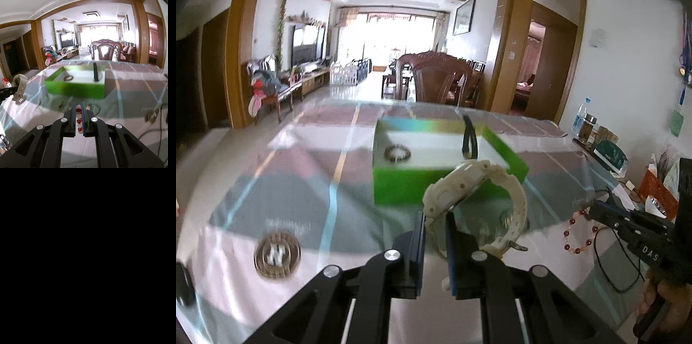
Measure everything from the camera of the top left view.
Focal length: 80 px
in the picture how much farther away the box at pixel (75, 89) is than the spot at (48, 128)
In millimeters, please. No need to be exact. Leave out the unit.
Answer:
253
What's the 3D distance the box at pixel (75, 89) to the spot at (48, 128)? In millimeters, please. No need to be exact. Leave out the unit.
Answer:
254
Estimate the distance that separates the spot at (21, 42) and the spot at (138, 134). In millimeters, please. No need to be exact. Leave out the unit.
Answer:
4996
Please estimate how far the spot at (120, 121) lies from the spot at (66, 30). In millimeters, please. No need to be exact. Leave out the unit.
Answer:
5273
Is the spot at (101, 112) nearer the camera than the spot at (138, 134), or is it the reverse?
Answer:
spot at (138, 134)
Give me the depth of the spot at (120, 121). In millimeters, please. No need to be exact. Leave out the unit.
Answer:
219
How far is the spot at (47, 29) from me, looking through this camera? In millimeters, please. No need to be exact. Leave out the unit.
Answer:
2832
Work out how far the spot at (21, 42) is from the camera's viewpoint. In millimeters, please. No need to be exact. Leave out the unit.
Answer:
2843
